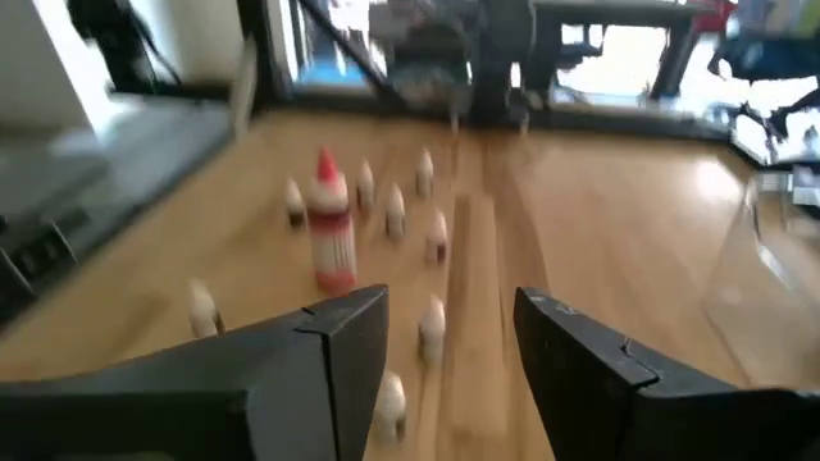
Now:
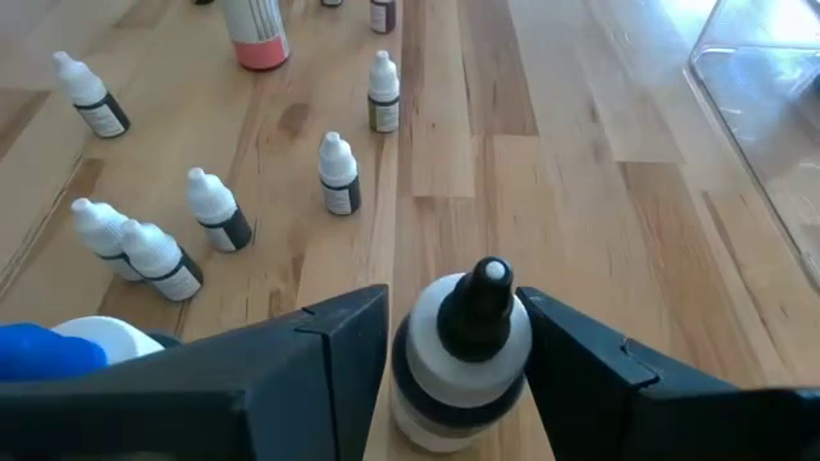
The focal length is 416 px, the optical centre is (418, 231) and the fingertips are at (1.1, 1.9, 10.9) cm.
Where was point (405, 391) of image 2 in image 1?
out of view
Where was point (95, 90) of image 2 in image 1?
[210, 311]
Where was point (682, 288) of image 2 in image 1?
out of view
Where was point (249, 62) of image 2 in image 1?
[326, 288]
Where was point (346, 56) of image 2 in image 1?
[404, 282]
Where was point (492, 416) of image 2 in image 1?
out of view
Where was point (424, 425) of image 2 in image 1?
out of view
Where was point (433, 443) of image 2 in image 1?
out of view
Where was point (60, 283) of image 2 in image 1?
out of view
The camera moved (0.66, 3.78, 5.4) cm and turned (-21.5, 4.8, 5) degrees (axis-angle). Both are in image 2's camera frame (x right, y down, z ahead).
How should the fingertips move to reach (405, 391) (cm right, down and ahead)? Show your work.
In image 1: out of view, so can't triangulate
Depth ≈ 9.7 cm
Right of the camera = (x - centre x) × depth / focal length = (405 - 418) × 9.7 / 416 = -0.3 cm
Down from the camera = (y - centre y) × depth / focal length = (391 - 231) × 9.7 / 416 = 3.7 cm
From the fingertips = (right, down, depth) - fingertips = (-0.3, 3.7, 9.7) - (1.1, 1.9, 10.9) = (-1.4, 1.8, -1.2) cm
Between the fingers? maybe
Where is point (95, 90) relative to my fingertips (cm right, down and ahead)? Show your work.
In image 1: (210, 311)
Lens distortion: small
Corrected for the turn = (210, 311) rotated by (21.5, -4.8, -5) degrees = (168, 173)
Parallax in y = 173 - 90 = 83 px
Pixels from centre = 173 - 231 = -58 px
Depth = (focal length × move down - pixels from centre × move ahead) / parallax = (416 × 3.78 - (-58) × 5.4) / 83 = (1572.48 - (-313.2)) / 83 = 1885.68 / 83 = 22.7 cm
Right of the camera ≈ -17.9 cm
Down from the camera ≈ -7.8 cm
From the fingertips = (right, down, depth) - fingertips = (-17.9, -7.8, 22.7) - (1.1, 1.9, 10.9) = (-19.0, -9.7, 11.8) cm
Between the fingers? no
